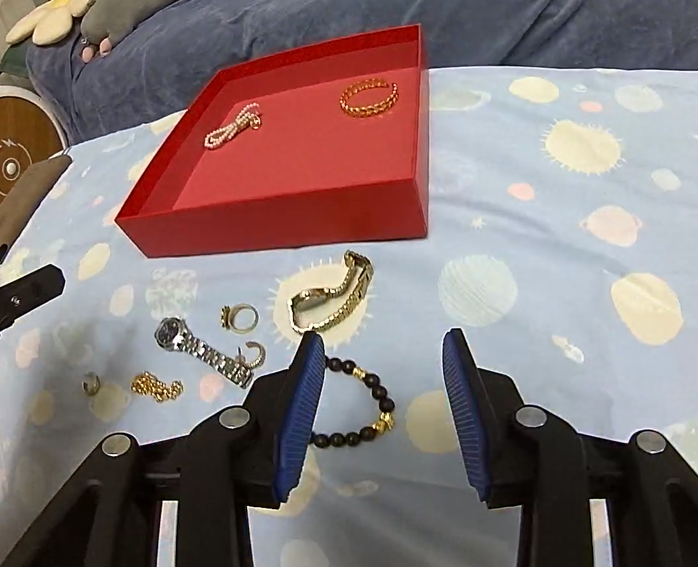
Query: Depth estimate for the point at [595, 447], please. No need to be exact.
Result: Approximately 0.07 m
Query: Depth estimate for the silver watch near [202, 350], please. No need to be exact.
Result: Approximately 0.25 m
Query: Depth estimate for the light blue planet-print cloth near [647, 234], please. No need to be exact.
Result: Approximately 0.21 m
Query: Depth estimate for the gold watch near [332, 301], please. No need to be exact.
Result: Approximately 0.25 m
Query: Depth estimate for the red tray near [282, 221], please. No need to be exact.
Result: Approximately 0.26 m
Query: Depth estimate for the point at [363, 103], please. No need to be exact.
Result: Approximately 0.36 m
